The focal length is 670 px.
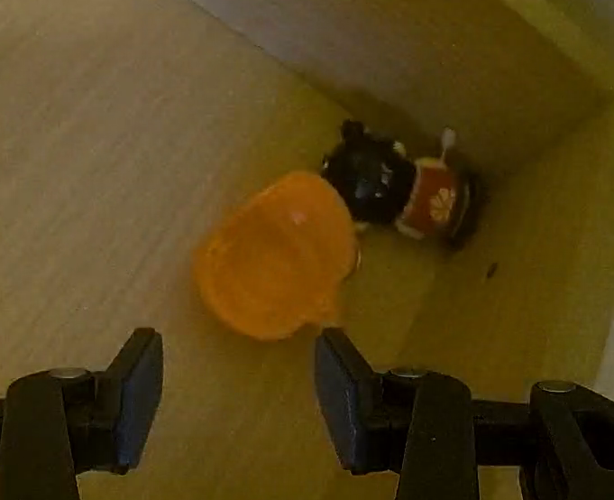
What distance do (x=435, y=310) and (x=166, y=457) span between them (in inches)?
4.25

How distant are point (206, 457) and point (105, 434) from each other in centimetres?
11.5

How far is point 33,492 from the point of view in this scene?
69mm

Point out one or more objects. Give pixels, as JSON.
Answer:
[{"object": "orange plastic cup", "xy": [275, 256]}]

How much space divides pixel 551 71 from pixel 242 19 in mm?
119

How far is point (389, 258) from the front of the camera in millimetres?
252

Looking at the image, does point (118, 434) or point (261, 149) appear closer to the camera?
point (118, 434)

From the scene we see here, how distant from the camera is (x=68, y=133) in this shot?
0.715 feet

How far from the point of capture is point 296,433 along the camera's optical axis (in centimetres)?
22.0

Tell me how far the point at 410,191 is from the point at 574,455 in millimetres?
169

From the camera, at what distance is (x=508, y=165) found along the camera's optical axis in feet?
0.82

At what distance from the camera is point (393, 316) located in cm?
24.8

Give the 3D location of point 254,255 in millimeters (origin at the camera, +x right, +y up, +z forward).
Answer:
(-16, -2, 212)

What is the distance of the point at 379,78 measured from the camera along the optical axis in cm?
24.7

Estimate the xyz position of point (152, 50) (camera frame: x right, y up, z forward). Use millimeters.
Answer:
(-57, 74, 240)

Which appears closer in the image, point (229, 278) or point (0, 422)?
point (0, 422)

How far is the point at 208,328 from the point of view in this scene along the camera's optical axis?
219 millimetres
